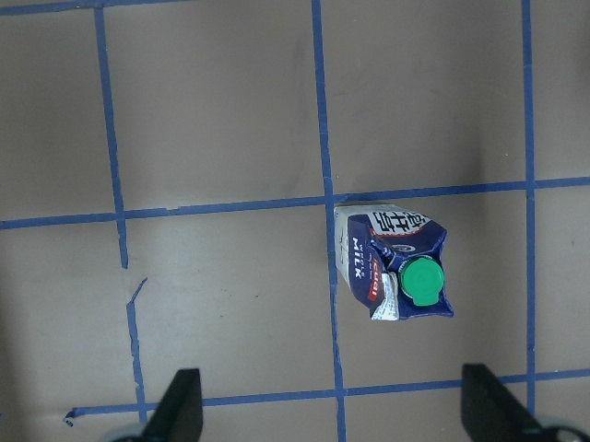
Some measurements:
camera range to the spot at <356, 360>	52.5 cm
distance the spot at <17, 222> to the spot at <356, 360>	43.7 cm
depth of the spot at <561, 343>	52.8 cm
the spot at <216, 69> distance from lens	48.3 cm
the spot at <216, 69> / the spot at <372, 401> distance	44.3 cm
